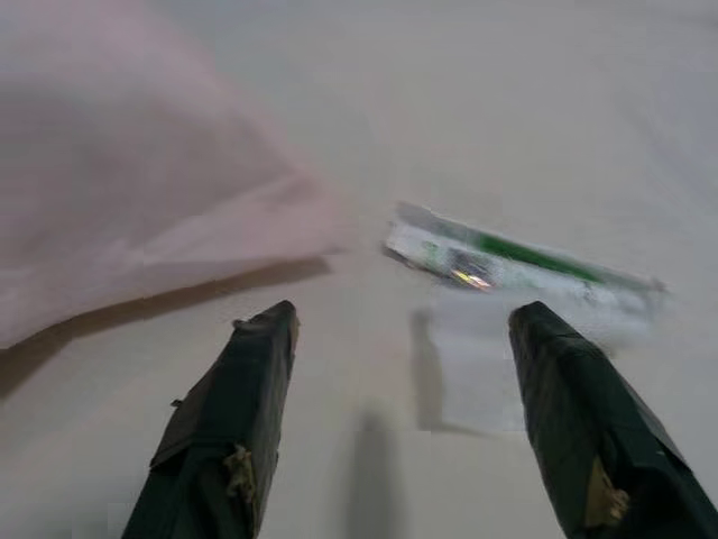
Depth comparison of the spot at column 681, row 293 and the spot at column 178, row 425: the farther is the spot at column 681, row 293.
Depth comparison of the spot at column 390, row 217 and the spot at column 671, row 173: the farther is the spot at column 671, row 173.
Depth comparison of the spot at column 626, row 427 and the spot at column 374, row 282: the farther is the spot at column 374, row 282.
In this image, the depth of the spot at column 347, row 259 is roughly 23.5 cm.
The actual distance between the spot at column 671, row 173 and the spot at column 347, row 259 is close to 29.0 cm.
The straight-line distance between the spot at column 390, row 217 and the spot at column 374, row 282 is 5.2 cm.
